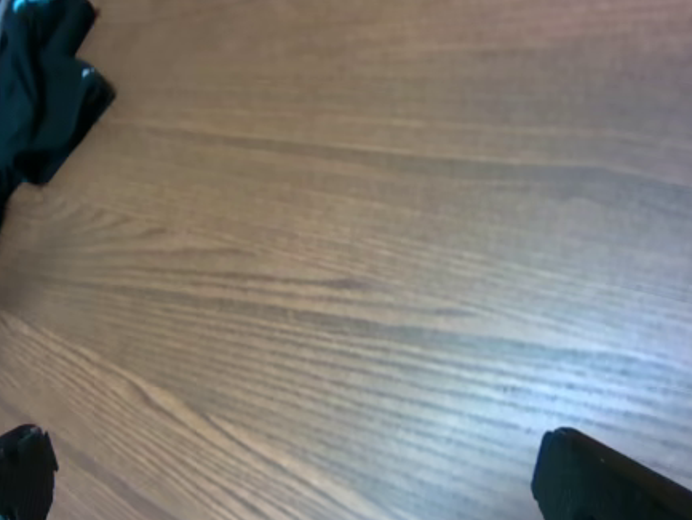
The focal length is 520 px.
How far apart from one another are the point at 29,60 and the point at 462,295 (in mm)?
522

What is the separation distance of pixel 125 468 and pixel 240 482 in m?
0.103

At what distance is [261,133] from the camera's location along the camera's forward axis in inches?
16.61

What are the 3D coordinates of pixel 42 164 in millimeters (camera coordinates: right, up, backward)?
(-318, 101, -514)

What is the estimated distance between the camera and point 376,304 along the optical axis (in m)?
0.340

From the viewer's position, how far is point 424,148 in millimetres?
362

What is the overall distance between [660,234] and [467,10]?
0.675 ft

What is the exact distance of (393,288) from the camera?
0.339 m

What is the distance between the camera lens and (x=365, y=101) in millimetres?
393

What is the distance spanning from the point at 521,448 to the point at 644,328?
8.9cm

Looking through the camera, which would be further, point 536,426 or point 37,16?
point 37,16

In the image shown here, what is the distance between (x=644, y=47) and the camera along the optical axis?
0.328 meters

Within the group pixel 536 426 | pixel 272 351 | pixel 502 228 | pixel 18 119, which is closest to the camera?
pixel 536 426

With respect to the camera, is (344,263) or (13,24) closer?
(344,263)

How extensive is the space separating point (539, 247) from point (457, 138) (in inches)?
3.64

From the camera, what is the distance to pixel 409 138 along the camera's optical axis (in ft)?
1.210

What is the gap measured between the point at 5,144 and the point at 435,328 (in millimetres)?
493

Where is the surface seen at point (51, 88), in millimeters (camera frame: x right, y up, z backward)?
(-322, 188, -537)

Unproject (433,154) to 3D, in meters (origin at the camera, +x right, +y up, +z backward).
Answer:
(0.058, 0.071, -0.358)

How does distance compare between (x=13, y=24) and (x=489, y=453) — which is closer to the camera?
(x=489, y=453)

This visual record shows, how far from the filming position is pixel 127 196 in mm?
462

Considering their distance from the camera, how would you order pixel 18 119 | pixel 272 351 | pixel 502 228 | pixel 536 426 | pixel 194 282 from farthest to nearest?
1. pixel 18 119
2. pixel 194 282
3. pixel 272 351
4. pixel 502 228
5. pixel 536 426

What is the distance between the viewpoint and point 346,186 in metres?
0.376
